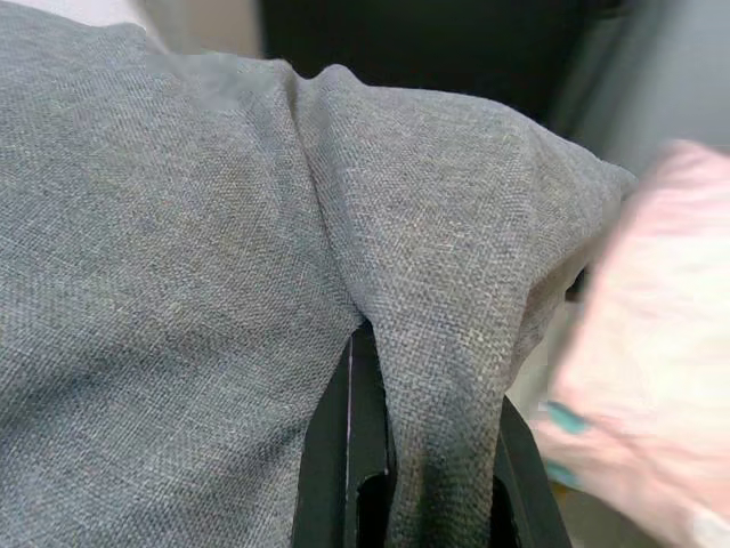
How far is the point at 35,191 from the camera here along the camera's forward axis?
0.101 m

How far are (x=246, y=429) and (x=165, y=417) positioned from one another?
1.6cm

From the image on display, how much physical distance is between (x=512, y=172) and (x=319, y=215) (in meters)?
0.046

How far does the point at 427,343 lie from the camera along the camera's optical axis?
2.82 inches

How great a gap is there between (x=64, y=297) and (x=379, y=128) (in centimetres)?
7.7

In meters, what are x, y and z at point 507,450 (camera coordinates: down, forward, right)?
(0.026, 0.067, 0.020)

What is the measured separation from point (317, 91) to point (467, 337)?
9.5 centimetres

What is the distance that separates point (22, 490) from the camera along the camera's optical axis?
85 mm

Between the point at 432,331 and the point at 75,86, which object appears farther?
the point at 75,86

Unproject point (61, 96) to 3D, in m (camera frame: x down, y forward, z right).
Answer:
(-0.043, 0.117, -0.077)

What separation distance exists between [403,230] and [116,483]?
6.9 centimetres

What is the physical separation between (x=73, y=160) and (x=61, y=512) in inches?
2.91

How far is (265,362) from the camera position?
100 millimetres

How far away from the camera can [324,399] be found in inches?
2.96

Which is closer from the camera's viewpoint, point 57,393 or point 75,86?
point 57,393

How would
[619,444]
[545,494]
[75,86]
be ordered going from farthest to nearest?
[619,444] > [75,86] > [545,494]

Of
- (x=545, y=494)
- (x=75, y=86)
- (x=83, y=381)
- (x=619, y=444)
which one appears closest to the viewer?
(x=545, y=494)

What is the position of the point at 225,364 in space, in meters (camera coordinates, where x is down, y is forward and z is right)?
(0.020, 0.097, -0.029)

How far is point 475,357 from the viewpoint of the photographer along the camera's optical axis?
0.070m

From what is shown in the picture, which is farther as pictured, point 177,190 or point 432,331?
point 177,190

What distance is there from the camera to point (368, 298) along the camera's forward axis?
0.268 feet

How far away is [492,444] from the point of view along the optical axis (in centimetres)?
6.6

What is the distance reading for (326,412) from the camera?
7.3cm
